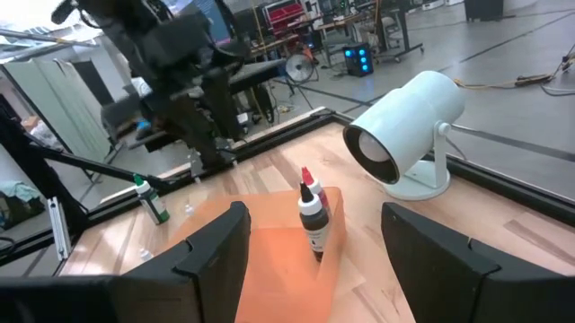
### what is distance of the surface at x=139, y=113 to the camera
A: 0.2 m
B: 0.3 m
B: 0.3 m

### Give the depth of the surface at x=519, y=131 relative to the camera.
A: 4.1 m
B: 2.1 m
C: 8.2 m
B: 2.1 m

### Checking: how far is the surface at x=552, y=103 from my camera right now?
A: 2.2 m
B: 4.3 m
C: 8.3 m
A: 2.2 m

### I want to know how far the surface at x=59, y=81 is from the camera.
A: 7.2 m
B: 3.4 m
B: 3.4 m

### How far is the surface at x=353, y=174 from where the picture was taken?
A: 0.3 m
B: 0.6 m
B: 0.6 m

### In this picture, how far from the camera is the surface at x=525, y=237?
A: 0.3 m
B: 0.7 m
A: 0.3 m

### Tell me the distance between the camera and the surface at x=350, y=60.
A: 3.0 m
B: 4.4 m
B: 4.4 m

